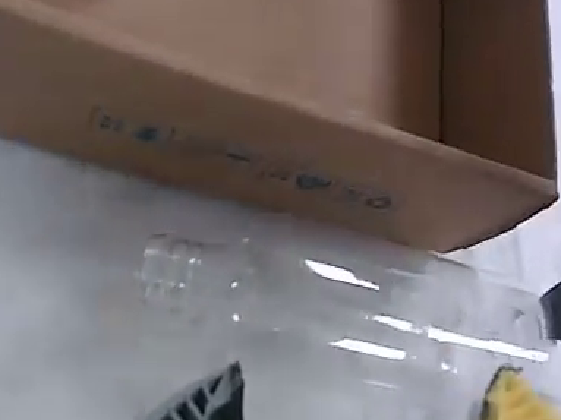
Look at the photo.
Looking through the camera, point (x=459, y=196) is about 18.5 centimetres away.
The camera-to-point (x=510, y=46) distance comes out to 22.6 centimetres.
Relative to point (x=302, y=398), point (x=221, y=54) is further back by 3.2 centimetres.
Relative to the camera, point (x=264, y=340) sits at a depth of 18.3 centimetres.
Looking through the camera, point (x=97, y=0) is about 20.1 centimetres away.
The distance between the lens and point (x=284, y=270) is 19.4 centimetres.
